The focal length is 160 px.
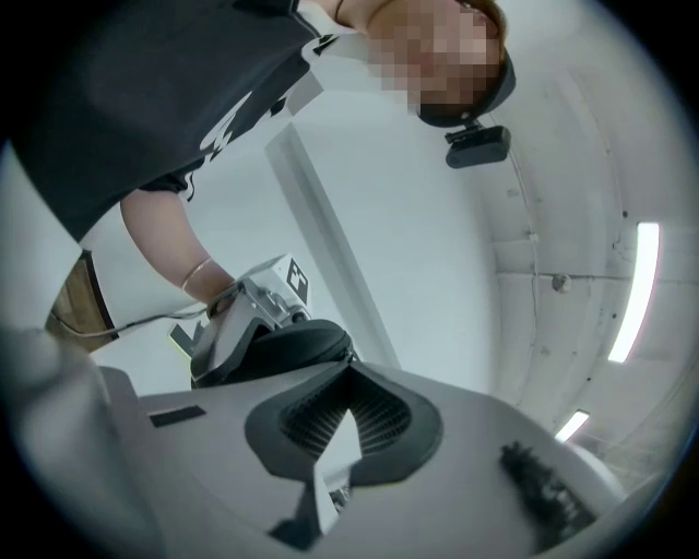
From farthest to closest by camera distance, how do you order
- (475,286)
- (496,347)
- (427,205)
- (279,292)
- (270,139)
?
1. (496,347)
2. (475,286)
3. (427,205)
4. (270,139)
5. (279,292)

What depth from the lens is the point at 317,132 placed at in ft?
2.245

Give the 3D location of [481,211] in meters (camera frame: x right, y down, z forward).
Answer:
(1.275, -0.664, 1.309)

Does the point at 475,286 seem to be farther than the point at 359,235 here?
Yes

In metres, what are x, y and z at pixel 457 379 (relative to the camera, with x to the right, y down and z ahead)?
(1.030, 0.986, 1.299)

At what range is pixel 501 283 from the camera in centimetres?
149.6

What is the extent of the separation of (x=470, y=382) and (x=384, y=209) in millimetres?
2043

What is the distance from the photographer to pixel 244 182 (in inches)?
26.33

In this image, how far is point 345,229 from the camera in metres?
0.764

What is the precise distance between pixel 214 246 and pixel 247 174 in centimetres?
39.7

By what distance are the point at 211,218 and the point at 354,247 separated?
714 mm

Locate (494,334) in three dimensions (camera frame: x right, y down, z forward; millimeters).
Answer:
(1756, 690, 1596)

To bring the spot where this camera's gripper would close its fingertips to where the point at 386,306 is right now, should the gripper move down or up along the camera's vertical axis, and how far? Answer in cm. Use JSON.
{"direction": "down", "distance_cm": 9.8}

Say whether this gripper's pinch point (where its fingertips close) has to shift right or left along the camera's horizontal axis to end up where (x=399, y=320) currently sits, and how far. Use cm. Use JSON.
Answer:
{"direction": "right", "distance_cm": 28.5}

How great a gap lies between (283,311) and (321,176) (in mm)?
749

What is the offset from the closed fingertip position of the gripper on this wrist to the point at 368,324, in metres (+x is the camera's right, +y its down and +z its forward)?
(0.112, 0.231, 0.882)

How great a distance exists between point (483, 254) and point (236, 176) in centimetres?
198.5

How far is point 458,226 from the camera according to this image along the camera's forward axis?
113.7 centimetres

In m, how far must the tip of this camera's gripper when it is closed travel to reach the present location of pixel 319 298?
0.767

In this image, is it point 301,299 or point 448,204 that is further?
point 448,204

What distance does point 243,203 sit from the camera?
0.676 metres

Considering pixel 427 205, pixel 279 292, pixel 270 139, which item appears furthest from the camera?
pixel 427 205

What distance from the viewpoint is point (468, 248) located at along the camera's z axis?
1205mm

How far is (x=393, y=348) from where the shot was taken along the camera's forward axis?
92.1cm

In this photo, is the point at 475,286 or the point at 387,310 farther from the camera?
the point at 475,286

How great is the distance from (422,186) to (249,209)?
1.044 meters

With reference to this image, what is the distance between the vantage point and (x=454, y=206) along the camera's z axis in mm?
1119
